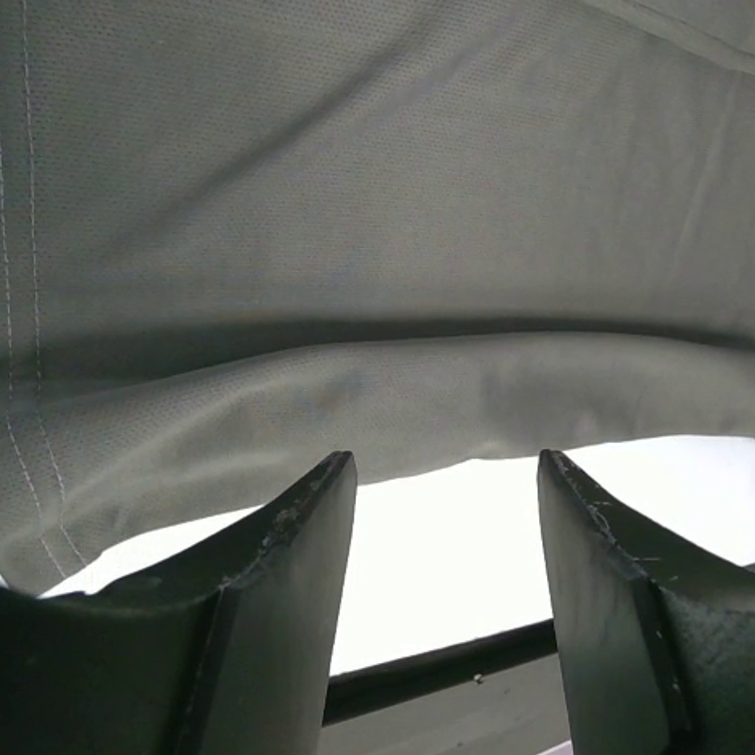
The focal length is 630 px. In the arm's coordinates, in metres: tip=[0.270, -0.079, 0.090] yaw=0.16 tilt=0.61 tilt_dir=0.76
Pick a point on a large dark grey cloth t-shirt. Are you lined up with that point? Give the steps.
Large dark grey cloth t-shirt: at (250, 237)
Spot straight below the gripper: (331, 343)
Offset right in the image ~ -0.017 m
Offset up in the image ~ 0.034 m
Image right, in the arm's axes = (cos(yaw), sin(yaw)) = (cos(0.16), sin(0.16)) = (0.987, 0.159)
Image up, in the arm's axes = (-sin(yaw), cos(yaw)) = (-0.159, 0.987)
Move = offset right * image right + offset up * image up = -0.017 * (0.987, 0.159) + 0.034 * (-0.159, 0.987) = (-0.022, 0.031) m
New position = tip + move = (0.270, -0.079) + (-0.022, 0.031) = (0.248, -0.048) m
Distance to move = sqrt((-0.022)**2 + 0.031**2) = 0.038 m
Lined up (within 0.02 m)? 0.038 >= 0.02, so no
